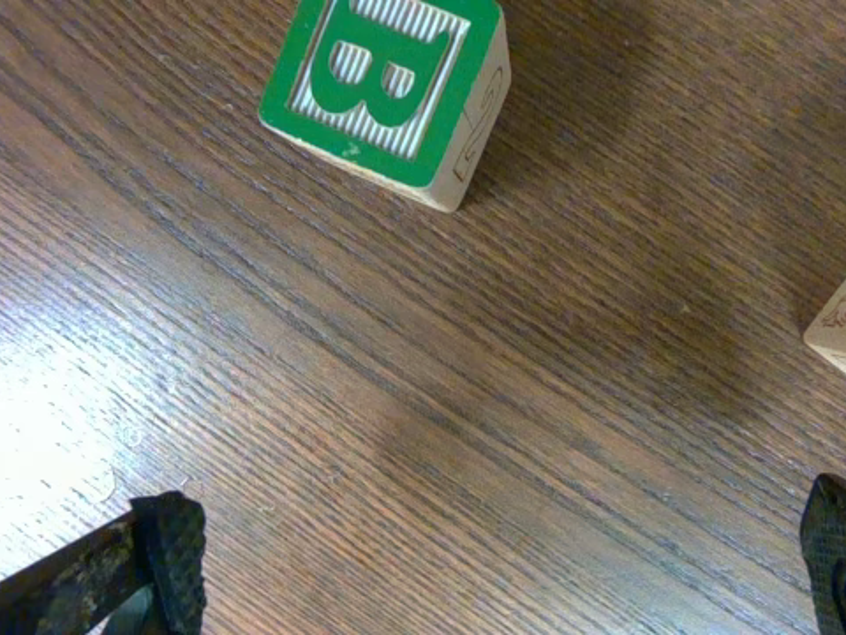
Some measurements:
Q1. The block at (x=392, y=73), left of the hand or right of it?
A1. left

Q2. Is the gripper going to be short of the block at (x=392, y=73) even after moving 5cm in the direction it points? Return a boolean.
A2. false

